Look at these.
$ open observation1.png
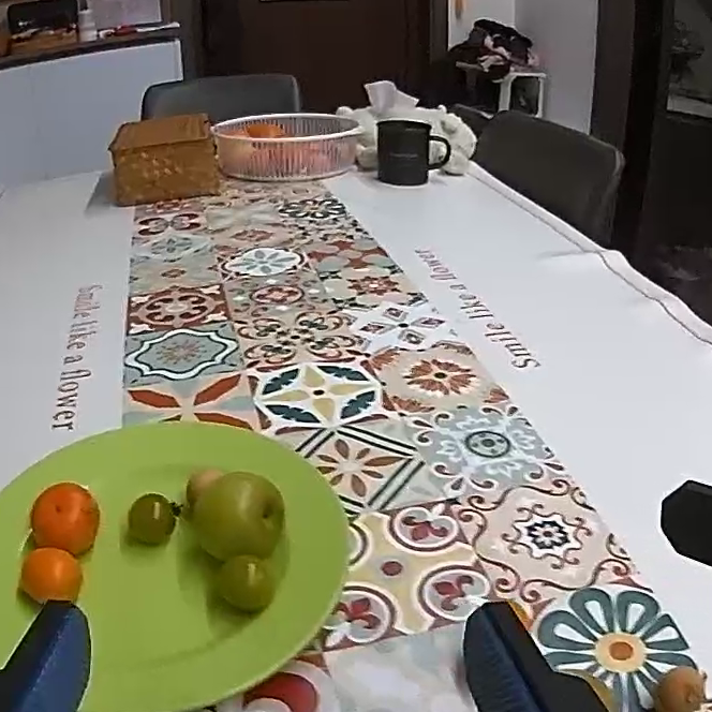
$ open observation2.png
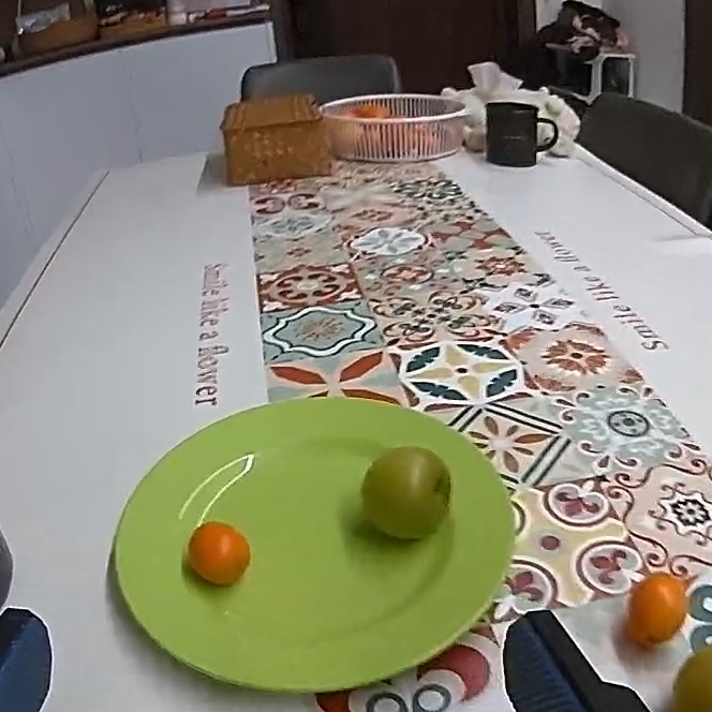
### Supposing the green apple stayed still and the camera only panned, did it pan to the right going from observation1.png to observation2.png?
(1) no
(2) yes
1

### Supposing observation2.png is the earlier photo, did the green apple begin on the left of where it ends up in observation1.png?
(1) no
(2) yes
1

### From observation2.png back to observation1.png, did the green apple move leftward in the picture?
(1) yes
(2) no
1

